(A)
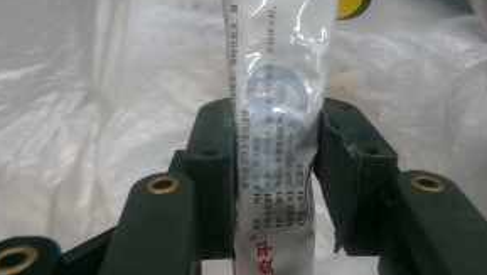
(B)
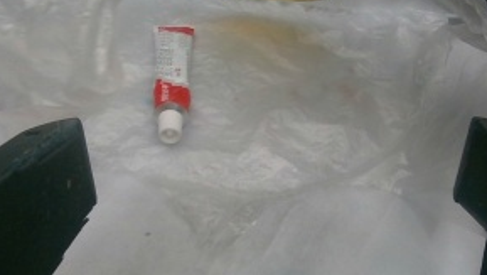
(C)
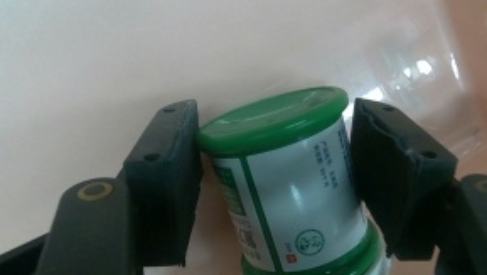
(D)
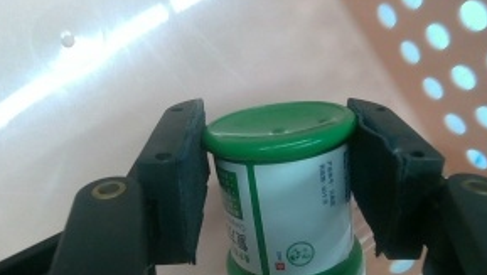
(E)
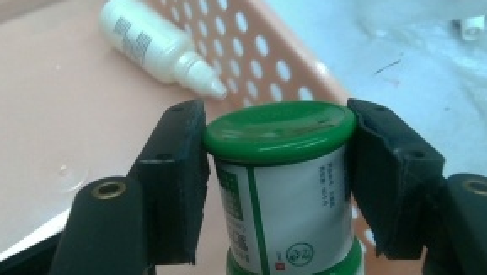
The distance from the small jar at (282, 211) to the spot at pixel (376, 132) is 3.1 cm.
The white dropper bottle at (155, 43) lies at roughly 20.0 cm from the camera.
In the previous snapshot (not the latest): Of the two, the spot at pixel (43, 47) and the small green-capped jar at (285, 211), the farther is the spot at pixel (43, 47).
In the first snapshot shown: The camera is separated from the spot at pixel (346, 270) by 19.8 cm.
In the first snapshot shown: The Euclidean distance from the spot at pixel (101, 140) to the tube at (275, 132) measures 18.5 cm.
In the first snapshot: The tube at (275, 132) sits 9.2 cm from the camera.
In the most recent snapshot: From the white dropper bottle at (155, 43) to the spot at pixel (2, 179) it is 10.6 cm.
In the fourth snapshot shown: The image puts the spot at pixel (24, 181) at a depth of 13.6 cm.
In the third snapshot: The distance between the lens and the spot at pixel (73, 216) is 6.6 cm.
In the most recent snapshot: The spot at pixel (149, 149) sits 8.5 cm from the camera.
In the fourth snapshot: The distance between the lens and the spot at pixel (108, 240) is 6.3 cm.
